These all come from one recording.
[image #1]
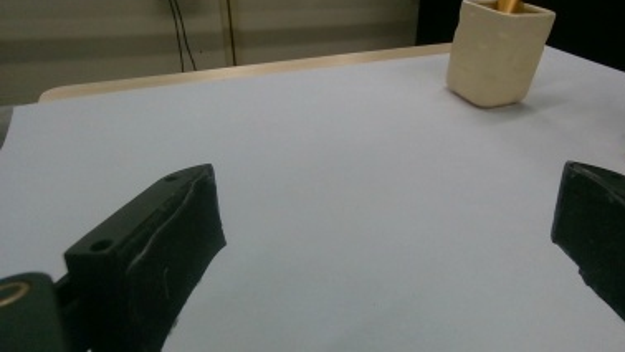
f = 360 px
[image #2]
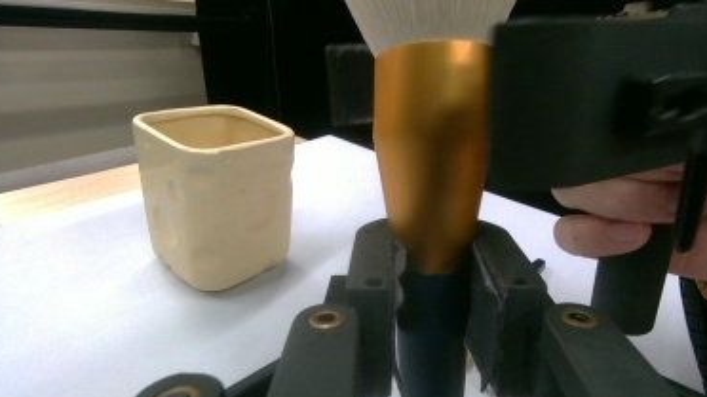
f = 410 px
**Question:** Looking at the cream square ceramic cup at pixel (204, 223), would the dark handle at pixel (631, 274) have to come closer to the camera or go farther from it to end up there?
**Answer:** farther

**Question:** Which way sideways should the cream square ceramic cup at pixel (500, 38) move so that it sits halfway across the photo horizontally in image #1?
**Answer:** left

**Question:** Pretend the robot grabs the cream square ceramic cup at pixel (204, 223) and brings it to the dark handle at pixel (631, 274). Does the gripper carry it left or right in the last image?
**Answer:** right

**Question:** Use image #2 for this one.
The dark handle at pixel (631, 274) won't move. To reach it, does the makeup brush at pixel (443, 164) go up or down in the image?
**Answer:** down

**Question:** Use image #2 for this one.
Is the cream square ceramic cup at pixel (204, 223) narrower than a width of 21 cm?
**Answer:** yes

